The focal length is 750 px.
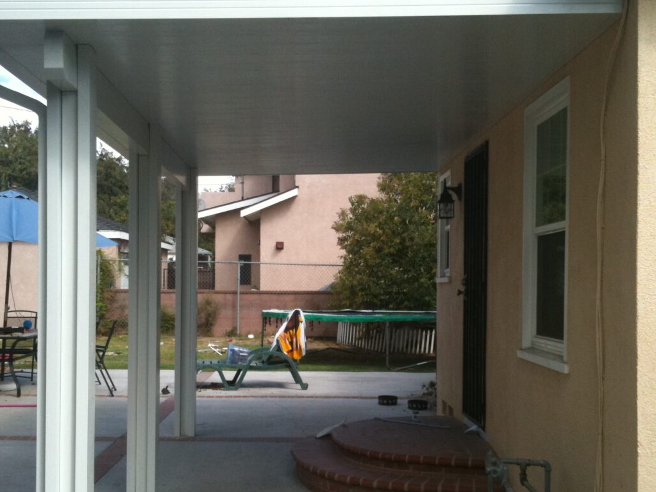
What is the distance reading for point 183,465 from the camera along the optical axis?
661 centimetres

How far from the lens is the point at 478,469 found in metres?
5.38

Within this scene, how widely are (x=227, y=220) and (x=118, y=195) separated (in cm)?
1859

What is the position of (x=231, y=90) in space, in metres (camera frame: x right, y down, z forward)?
(-0.61, -0.98, 4.80)

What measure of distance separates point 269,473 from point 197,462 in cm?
76

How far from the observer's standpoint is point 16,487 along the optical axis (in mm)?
5897

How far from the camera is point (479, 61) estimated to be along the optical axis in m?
4.26

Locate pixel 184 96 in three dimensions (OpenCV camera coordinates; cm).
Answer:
(-93, -97, 493)

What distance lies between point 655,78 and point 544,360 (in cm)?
178

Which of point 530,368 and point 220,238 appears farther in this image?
point 220,238

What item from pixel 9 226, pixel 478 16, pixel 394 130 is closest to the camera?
pixel 478 16

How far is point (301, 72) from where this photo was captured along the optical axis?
14.5 feet

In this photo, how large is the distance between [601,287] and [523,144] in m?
1.73

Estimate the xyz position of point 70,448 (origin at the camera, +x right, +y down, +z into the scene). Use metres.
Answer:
(-1.29, 1.01, 3.71)

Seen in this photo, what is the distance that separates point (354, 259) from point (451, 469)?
39.1 ft

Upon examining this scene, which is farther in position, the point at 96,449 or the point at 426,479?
the point at 96,449

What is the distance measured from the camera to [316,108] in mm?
5339

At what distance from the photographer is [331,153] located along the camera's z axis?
23.5 ft

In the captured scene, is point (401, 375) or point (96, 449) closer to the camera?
point (96, 449)

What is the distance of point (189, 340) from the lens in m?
7.58

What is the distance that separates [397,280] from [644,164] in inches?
538

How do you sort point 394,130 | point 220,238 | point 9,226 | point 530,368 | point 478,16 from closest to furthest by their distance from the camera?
point 478,16, point 530,368, point 394,130, point 9,226, point 220,238

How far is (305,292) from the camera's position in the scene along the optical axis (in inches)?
751
